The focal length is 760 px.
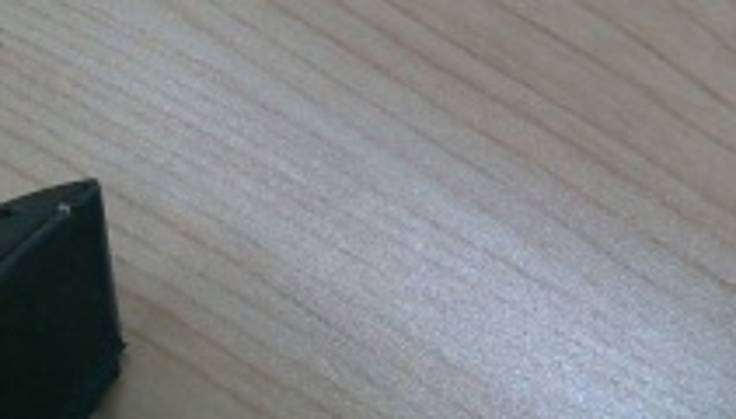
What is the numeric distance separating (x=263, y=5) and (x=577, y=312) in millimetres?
67

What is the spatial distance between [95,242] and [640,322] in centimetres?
6.7

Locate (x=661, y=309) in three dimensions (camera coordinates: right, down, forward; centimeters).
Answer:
(3.8, 1.3, 9.8)

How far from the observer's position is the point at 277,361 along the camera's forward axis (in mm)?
99

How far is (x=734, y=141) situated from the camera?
0.106 meters

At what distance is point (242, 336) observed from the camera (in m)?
0.100

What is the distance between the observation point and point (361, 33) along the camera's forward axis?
11.7 cm

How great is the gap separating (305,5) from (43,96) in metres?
0.042

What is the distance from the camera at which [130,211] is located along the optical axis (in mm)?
108

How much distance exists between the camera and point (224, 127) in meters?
0.112

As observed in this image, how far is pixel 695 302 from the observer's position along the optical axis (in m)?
0.098

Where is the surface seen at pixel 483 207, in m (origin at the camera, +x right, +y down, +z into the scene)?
(0.016, 0.000, 0.105)

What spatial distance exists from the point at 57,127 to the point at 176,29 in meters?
0.023

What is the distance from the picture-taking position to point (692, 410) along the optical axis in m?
0.093

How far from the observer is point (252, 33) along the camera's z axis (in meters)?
0.119

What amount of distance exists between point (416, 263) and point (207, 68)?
1.76 inches

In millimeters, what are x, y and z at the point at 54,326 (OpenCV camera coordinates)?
(-30, 11, 76)

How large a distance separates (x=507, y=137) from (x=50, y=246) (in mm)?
62
